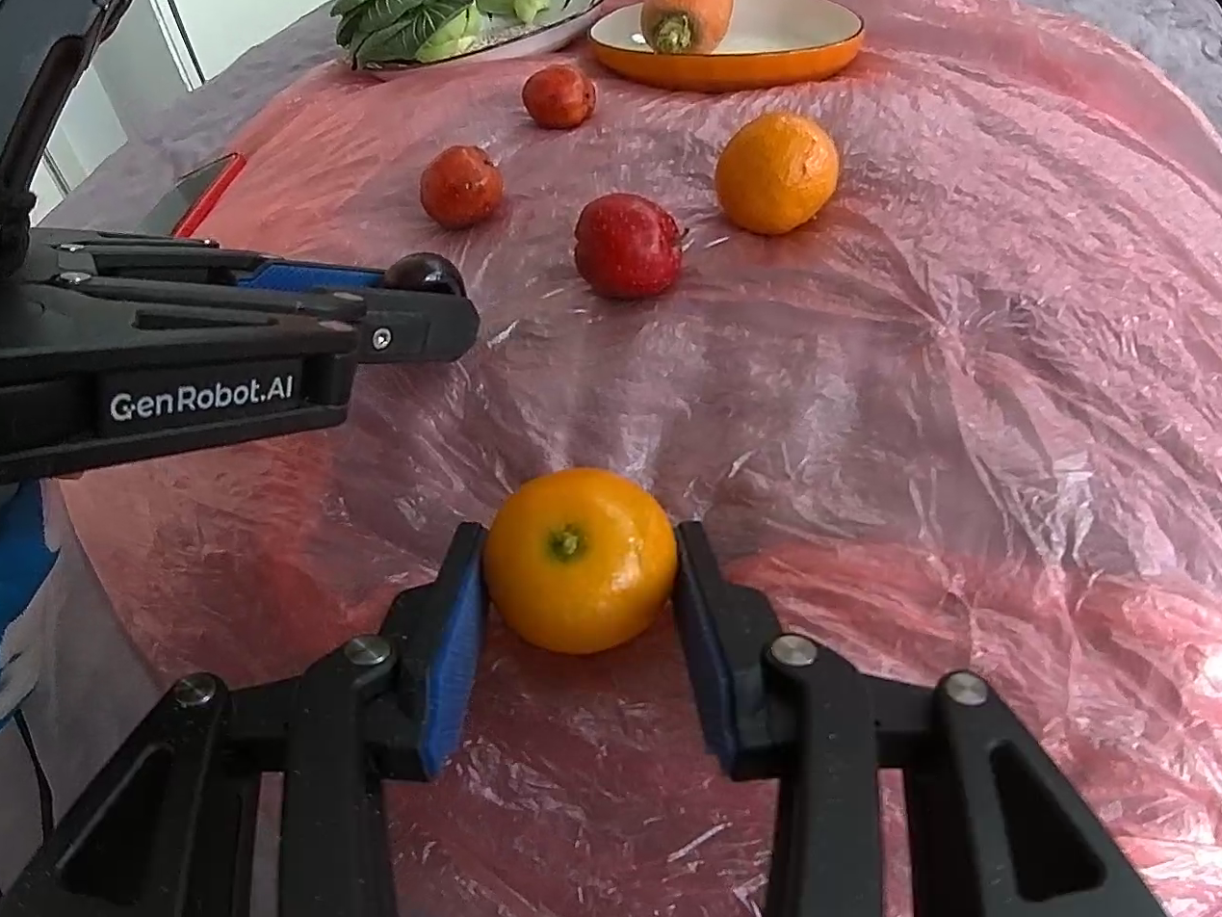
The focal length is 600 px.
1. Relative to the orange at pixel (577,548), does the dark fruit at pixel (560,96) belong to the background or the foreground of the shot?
The background.
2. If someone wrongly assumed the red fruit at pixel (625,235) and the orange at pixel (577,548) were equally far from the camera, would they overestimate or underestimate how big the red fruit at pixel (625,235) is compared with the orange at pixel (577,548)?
Underestimate.
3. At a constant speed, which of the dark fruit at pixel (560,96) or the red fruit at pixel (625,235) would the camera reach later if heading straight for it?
The dark fruit.
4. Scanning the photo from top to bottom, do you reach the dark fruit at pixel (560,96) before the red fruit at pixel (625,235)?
Yes.
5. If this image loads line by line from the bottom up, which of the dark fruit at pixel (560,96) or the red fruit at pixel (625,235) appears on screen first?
The red fruit.
